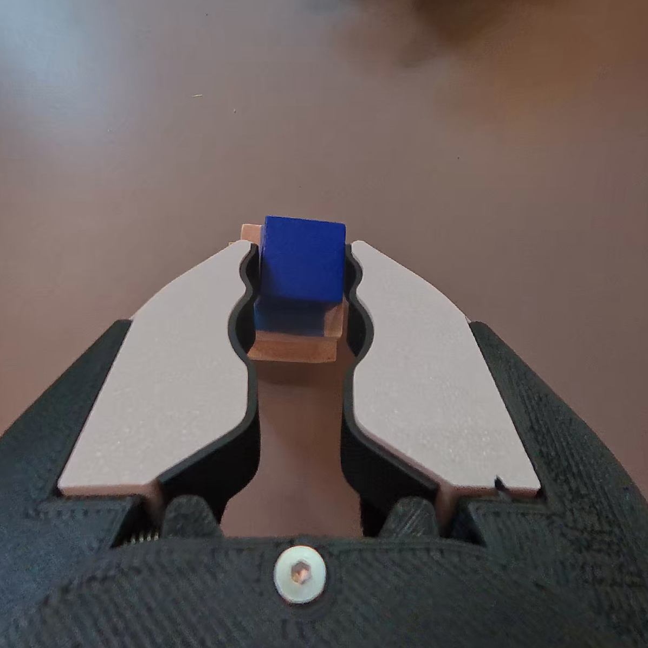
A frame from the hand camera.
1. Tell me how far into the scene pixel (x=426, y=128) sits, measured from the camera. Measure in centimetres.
Approximately 27.1 cm
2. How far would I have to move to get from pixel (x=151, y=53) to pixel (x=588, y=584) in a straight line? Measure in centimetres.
Approximately 30.1 cm
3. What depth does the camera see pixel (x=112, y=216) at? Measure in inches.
Approximately 9.0 in
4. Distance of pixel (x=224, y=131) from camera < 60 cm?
Yes
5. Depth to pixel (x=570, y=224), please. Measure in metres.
Approximately 0.283 m
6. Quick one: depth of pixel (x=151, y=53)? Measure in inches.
Approximately 9.5 in
